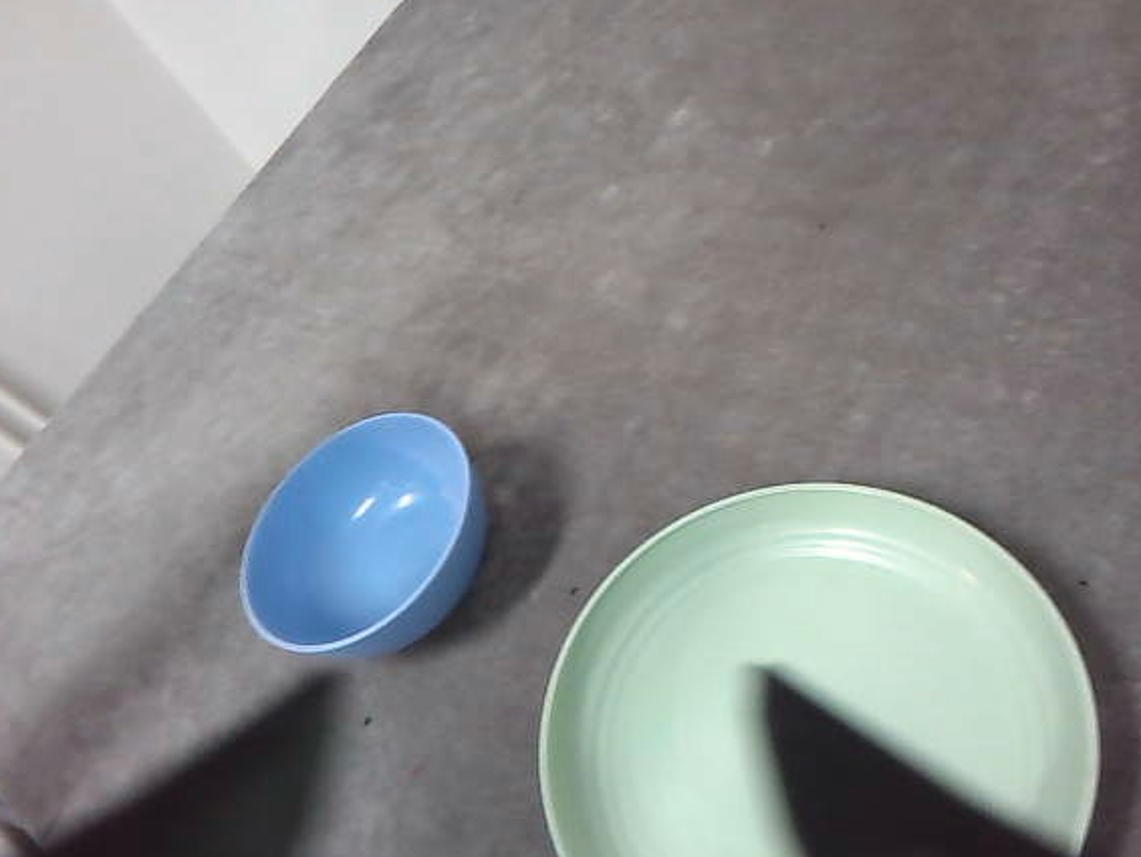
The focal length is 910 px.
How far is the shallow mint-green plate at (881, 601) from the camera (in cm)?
32.8
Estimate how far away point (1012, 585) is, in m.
0.327
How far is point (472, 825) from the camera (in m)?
0.394
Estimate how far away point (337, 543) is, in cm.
50.6
